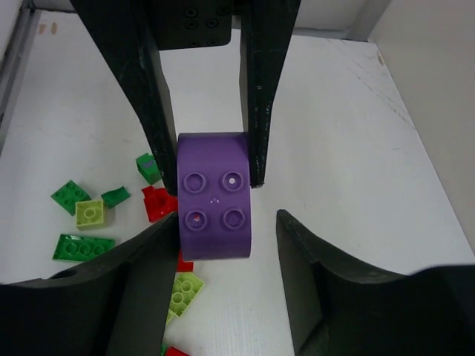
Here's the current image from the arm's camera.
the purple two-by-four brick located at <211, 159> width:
3 centimeters.
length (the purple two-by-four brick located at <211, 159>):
6 centimeters.
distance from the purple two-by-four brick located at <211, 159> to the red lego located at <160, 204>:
27 centimeters.
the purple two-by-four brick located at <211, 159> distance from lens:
13 centimeters.
